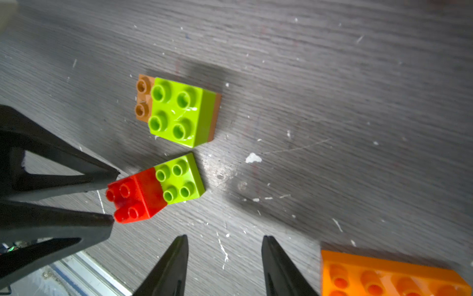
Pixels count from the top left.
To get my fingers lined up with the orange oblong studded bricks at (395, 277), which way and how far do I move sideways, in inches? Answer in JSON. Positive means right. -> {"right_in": 3.5}
